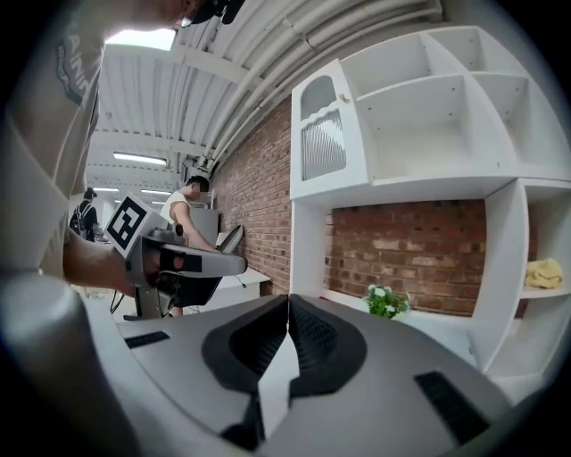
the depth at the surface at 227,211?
2003 mm.
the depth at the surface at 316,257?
627 mm.
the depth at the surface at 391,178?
278 mm.
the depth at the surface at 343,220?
678 mm.
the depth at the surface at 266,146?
1270 mm.
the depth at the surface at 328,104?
393 mm.
